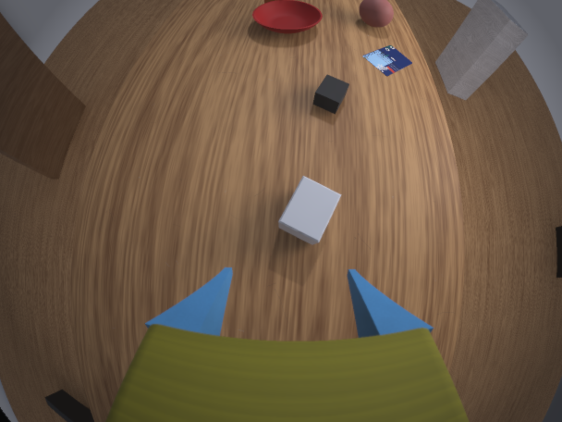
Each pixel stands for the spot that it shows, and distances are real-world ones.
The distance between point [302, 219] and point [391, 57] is 324 mm.
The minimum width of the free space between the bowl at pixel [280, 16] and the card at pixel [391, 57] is 90 mm.
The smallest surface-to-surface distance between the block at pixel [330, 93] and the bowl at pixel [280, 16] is 107 mm.
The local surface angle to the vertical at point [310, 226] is 90 degrees.
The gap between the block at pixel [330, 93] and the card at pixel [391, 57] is 91 mm.
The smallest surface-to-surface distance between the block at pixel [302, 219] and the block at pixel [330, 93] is 109 mm.
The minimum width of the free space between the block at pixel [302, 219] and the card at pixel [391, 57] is 229 mm.
